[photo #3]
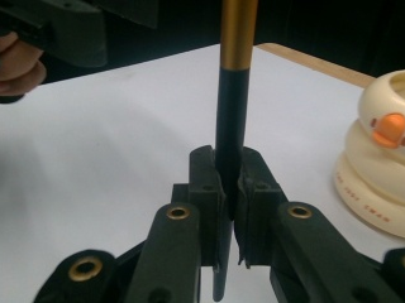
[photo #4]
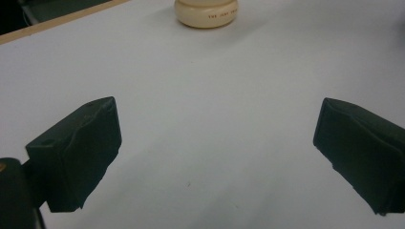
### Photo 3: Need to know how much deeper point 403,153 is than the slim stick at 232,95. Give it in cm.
approx. 9.2 centimetres

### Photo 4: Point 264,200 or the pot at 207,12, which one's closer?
point 264,200

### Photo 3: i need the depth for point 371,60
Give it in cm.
approx. 136.5 centimetres

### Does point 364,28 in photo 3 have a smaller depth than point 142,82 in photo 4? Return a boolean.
false

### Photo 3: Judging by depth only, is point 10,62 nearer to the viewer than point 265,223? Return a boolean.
false

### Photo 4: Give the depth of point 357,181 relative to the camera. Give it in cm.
approx. 7.1 centimetres

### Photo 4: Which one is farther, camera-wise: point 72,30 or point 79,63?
point 72,30

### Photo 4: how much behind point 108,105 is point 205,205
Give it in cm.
approx. 6.2 centimetres

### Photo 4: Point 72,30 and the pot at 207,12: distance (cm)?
approx. 22.6 centimetres

